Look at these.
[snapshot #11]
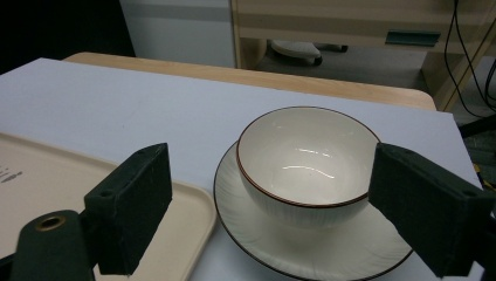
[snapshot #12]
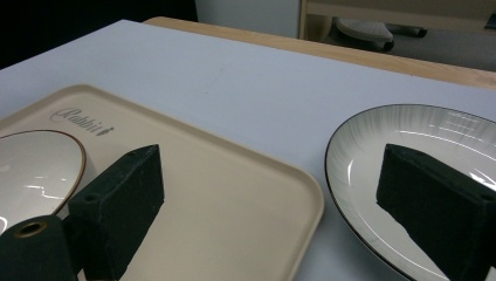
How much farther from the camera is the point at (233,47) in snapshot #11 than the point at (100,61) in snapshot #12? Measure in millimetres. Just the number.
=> 1025
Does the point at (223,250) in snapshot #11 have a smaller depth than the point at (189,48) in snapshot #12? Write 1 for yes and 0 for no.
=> 1
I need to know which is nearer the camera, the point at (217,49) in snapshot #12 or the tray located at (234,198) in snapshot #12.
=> tray located at (234,198) in snapshot #12
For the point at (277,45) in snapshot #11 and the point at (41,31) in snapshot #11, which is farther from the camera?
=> point at (277,45) in snapshot #11
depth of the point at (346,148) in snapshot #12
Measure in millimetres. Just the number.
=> 224
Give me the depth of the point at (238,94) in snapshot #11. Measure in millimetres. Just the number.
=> 406
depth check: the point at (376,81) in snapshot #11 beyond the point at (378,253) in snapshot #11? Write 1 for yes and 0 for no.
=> 1
